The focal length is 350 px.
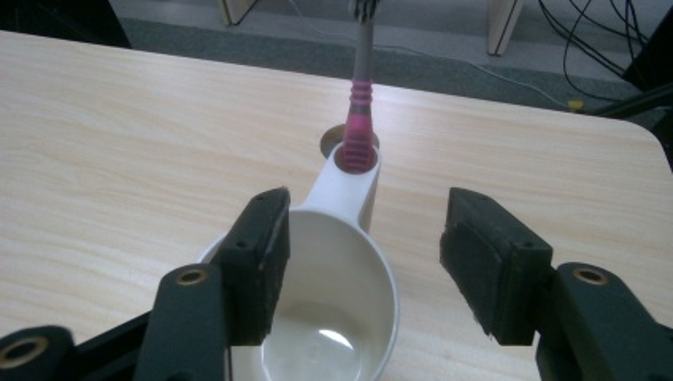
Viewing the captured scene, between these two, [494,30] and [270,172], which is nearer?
[270,172]

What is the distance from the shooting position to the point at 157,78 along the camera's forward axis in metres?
0.353

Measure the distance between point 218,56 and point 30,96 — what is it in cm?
123.9

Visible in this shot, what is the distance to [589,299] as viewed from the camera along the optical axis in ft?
0.195

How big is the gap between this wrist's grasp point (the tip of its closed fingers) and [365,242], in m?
0.023

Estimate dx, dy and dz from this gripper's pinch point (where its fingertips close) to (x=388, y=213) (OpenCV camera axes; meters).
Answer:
(0.029, 0.010, 0.140)

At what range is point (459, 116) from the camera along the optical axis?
0.310 m

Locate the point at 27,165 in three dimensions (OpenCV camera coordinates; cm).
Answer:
(-26.0, -2.1, 28.8)

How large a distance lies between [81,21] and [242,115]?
4.360ft

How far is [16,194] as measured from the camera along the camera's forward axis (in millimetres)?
271

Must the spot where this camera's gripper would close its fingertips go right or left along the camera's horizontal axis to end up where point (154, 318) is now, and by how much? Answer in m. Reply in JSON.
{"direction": "left", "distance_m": 0.038}

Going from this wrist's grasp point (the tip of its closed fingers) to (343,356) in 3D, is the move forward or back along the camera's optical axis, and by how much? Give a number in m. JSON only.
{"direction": "forward", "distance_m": 0.080}

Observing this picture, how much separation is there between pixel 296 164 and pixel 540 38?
1651 millimetres

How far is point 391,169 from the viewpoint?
0.907ft

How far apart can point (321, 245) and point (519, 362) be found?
13.8 cm

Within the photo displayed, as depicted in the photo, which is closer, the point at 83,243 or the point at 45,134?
the point at 83,243

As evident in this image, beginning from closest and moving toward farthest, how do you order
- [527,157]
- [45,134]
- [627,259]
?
[627,259], [527,157], [45,134]

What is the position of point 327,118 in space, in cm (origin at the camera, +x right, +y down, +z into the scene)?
(-0.8, -6.6, 31.2)

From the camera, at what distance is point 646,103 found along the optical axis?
3.126 ft

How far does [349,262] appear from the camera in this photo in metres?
0.152

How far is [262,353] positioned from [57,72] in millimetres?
378

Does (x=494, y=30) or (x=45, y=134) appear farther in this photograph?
(x=494, y=30)

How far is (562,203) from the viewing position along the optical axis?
0.253 m

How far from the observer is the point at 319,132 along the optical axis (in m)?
0.303

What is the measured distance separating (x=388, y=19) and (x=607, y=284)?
1.772 meters

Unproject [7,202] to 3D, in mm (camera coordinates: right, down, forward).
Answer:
(-257, 9, 267)

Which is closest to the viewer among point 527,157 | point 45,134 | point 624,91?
point 527,157
